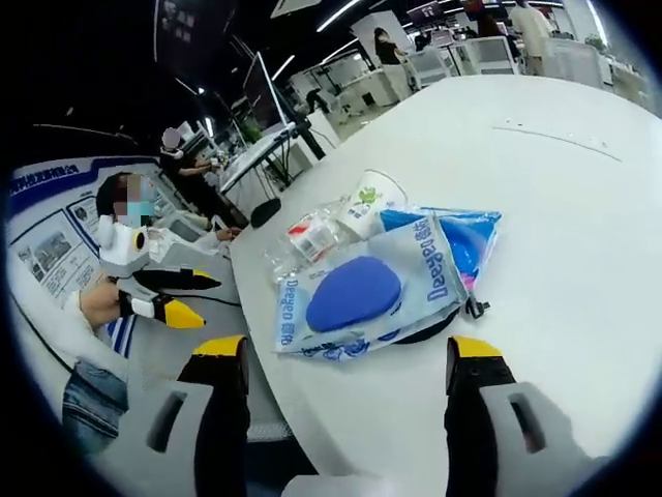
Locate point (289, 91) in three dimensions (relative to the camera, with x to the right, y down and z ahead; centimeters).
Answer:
(-130.4, -366.0, 430.4)

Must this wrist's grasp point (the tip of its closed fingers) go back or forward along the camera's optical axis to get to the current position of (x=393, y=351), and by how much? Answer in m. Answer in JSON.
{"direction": "forward", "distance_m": 0.052}

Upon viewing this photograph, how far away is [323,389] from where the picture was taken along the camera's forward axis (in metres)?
0.18

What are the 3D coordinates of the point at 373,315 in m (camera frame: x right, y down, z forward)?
(0.027, 0.062, 0.177)

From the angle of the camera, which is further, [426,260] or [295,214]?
[295,214]

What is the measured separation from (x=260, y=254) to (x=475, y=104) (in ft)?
2.21

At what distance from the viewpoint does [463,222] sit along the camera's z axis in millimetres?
185

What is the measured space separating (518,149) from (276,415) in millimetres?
515

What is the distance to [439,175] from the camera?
311 millimetres

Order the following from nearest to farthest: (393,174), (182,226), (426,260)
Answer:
(426,260) → (393,174) → (182,226)

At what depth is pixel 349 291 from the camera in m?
0.21

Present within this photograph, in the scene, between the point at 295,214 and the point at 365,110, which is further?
the point at 365,110

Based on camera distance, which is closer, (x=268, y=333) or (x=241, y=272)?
(x=268, y=333)

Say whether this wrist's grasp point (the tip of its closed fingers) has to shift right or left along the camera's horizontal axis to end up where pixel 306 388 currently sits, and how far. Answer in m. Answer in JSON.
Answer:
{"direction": "left", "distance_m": 0.049}

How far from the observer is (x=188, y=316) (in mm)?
172

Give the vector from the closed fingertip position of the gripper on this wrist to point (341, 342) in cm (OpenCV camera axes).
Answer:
(-1.2, 3.6, 5.6)

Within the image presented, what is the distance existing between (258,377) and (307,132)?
0.72 m

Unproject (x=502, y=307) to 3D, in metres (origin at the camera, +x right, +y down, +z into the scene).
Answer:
(0.141, 0.058, 0.149)

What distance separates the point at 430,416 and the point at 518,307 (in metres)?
0.12

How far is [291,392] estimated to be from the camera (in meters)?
0.19

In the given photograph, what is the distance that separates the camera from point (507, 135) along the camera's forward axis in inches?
11.25

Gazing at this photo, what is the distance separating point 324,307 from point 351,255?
66 millimetres

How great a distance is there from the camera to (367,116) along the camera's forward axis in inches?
145.38

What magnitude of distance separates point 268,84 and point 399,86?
3414 millimetres

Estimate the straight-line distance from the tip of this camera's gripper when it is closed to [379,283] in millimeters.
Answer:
70

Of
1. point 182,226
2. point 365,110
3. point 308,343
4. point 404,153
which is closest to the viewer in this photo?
point 308,343

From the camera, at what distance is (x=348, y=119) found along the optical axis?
13.827 feet
